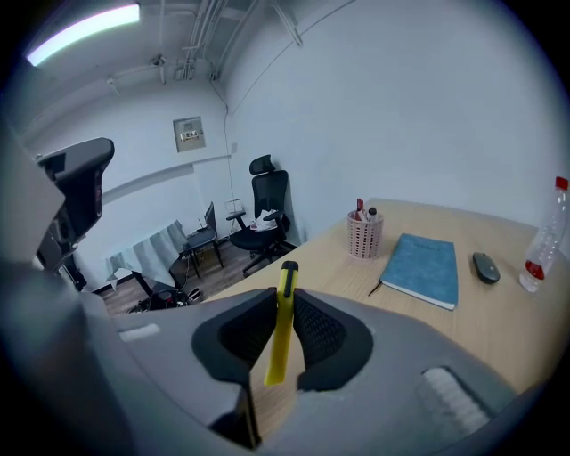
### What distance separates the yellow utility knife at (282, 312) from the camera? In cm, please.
Around 9.5cm.

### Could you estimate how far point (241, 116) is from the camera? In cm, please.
Somewhere near 148.4cm.

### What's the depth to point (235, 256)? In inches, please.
Close to 68.4in.

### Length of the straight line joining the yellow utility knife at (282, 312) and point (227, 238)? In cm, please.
Somewhere around 241.0cm.

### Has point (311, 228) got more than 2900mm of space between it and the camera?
No

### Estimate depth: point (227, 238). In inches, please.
Approximately 89.1in.

